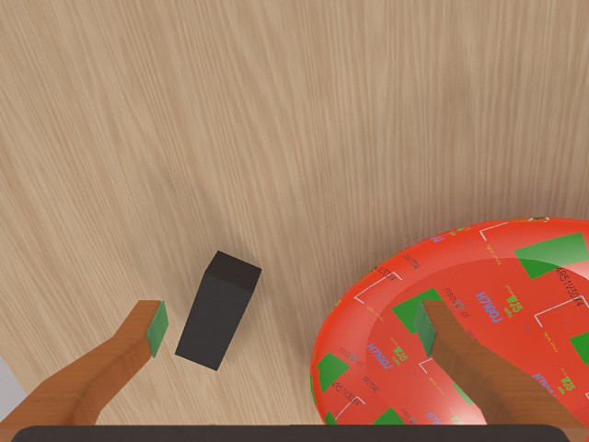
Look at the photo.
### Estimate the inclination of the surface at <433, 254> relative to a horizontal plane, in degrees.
27 degrees

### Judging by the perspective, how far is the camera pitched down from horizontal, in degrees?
63 degrees

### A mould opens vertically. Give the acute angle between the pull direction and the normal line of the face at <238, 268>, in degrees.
90 degrees

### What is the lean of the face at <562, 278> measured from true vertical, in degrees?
90 degrees

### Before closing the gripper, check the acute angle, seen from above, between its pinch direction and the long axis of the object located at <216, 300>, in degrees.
68 degrees

